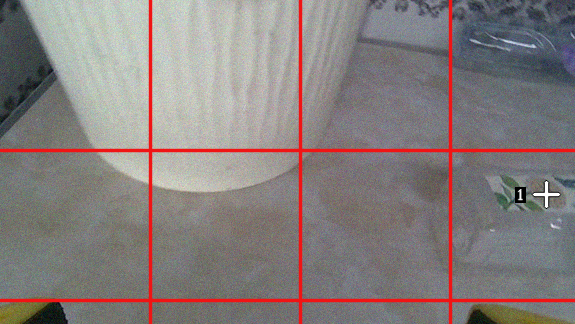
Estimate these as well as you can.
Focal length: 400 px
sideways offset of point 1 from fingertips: Right: 16.7 cm
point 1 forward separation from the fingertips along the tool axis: 13.8 cm
